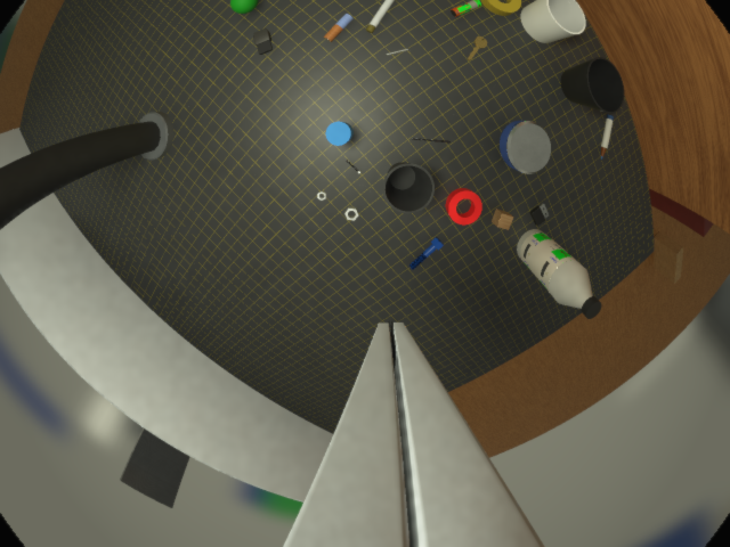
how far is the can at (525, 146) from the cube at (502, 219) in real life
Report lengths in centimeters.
About 12.6 centimeters, straight-line.
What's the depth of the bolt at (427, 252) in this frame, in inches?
That's 17.6 inches.
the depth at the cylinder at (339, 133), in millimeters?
317 millimeters.
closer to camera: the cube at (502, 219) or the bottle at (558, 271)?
It's the bottle.
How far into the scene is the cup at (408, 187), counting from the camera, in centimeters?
Somewhere near 40.1 centimeters.
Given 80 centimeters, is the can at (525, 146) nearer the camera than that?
Yes.
